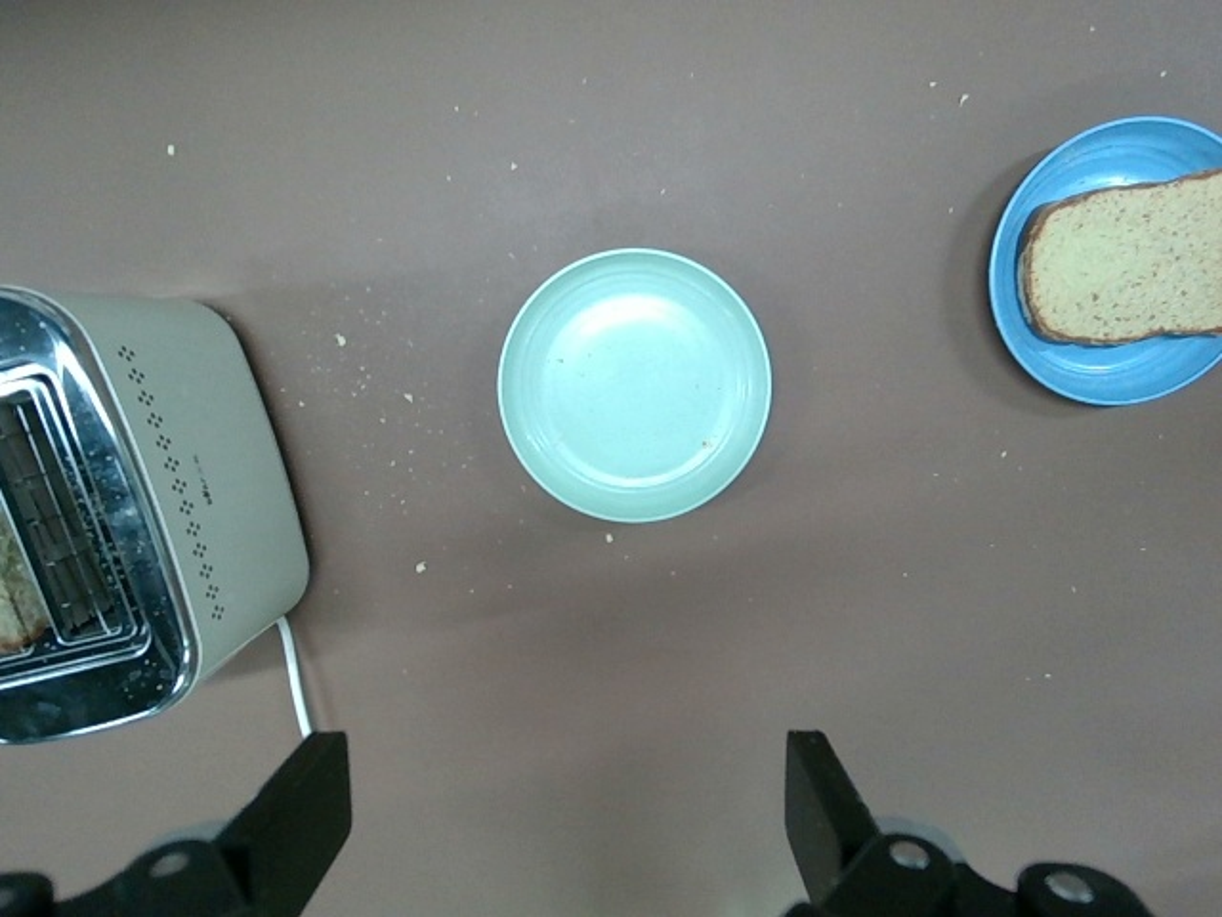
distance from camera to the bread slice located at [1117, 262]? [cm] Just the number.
52.4

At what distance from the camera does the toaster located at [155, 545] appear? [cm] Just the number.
40.1

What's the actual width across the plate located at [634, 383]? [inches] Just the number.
7.8

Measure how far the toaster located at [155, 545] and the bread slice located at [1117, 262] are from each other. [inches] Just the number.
25.6

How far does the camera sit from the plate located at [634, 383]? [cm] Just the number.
55.5

